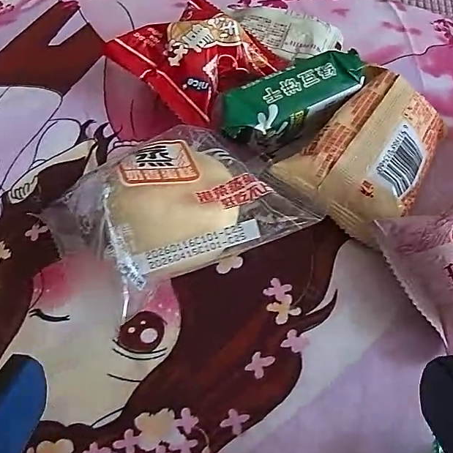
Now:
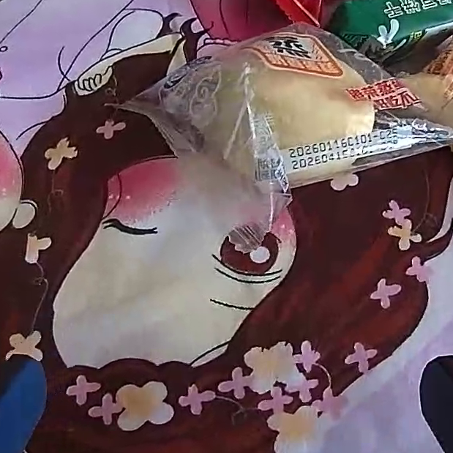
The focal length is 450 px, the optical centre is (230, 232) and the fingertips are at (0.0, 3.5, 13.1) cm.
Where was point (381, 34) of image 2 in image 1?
[260, 122]
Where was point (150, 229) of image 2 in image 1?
[64, 316]
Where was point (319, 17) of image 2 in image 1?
[209, 111]
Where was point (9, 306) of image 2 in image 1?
out of view
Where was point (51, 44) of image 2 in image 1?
out of view
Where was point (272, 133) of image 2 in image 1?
[128, 241]
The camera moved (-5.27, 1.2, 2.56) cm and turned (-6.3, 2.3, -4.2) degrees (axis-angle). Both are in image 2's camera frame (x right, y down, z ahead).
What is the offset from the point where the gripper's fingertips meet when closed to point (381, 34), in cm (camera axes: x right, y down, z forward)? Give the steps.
Match in image 1: (260, 122)
Lens distortion: too large to triangulate
Depth by eye ~ 16.7 cm
Right of the camera ~ 6.3 cm
Down from the camera ~ -8.2 cm
Offset = (right, down, depth) - fingertips = (6.3, -8.2, 16.7) - (0.0, 3.5, 13.1) = (6.3, -11.7, 3.6) cm
Would closing now pinch that exact spot? no
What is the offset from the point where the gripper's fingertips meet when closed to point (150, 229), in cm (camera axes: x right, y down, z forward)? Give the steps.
Match in image 1: (64, 316)
Lens distortion: too large to triangulate
Depth by eye ~ 15.7 cm
Right of the camera = (x - centre x) * depth / focal length = (150 - 230) * 15.7 / 450 = -2.8 cm
Down from the camera = (y - centre y) * depth / focal length = (229 - 232) * 15.7 / 450 = -0.1 cm
Offset = (right, down, depth) - fingertips = (-2.8, -0.1, 15.7) - (0.0, 3.5, 13.1) = (-2.8, -3.6, 2.6) cm
Would closing now pinch that exact spot? no
